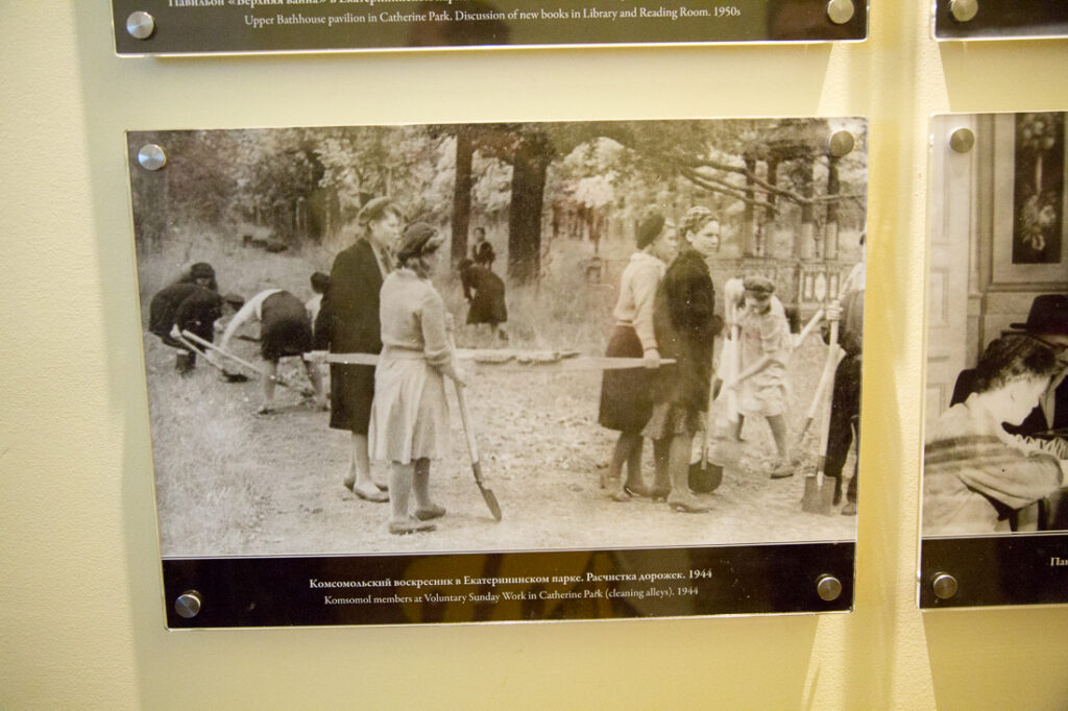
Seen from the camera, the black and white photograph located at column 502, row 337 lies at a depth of 469 millimeters.
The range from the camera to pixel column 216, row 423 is 474 millimeters.
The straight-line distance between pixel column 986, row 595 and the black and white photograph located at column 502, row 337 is 326 millimeters.
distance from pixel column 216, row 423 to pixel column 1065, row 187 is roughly 503 millimeters
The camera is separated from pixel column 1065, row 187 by 465 millimeters.
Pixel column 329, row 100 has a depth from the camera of 463 millimeters.
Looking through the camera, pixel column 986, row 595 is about 488 millimeters away.
